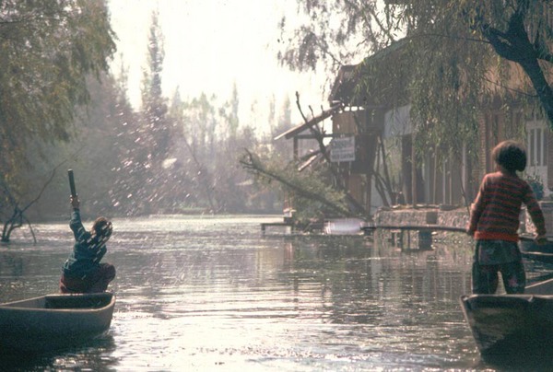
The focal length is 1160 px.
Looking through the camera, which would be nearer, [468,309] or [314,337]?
[468,309]

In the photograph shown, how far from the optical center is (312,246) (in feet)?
115

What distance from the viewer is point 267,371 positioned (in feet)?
31.0

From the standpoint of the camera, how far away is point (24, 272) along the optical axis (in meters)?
24.1

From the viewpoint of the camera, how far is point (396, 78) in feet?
72.7

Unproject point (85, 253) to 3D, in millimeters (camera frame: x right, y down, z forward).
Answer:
(-2171, 769, 13195)

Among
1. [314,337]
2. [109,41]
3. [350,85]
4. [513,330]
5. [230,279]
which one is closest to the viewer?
[513,330]

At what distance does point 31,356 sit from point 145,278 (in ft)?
36.8

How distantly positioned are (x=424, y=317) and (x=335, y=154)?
36.3 m

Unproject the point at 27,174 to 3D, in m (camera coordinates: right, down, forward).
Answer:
(-14.32, -0.66, 66.75)

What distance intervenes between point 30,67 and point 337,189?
21.6 m

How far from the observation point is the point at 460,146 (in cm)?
2273

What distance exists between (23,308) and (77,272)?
2.65 meters

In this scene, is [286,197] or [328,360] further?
[286,197]

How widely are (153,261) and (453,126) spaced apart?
9826 millimetres

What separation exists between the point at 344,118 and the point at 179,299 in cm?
3527

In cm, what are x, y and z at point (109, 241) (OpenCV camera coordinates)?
(-607, 202, 4219)

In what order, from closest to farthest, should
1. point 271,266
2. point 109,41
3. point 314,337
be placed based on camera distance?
1. point 314,337
2. point 271,266
3. point 109,41

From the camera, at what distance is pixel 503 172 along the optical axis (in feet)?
33.5

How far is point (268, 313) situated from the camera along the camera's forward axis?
14.3 metres

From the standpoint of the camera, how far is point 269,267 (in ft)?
80.2

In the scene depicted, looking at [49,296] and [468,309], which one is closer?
[468,309]

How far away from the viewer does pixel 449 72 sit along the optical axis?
20297 millimetres
